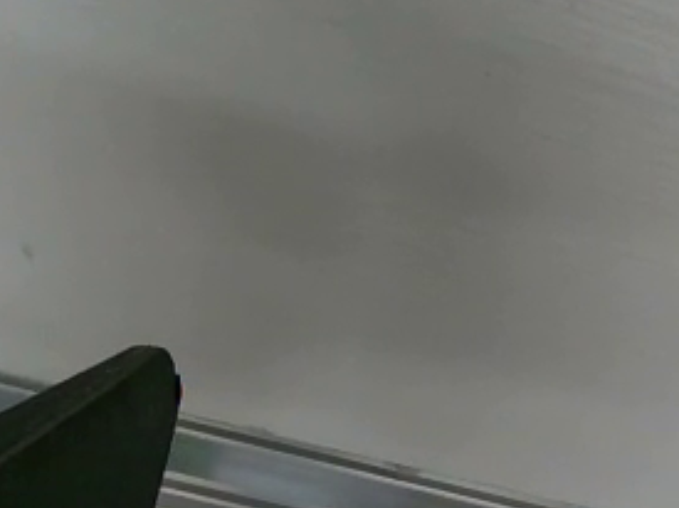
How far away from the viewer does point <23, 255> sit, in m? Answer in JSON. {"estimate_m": 0.278}
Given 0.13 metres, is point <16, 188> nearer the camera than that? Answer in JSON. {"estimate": false}
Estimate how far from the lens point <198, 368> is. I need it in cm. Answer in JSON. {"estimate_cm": 29.2}
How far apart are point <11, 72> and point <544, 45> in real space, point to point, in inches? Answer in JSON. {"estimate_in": 5.1}
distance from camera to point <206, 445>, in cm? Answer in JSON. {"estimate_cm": 31.1}
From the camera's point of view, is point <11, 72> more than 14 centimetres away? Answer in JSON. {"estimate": true}
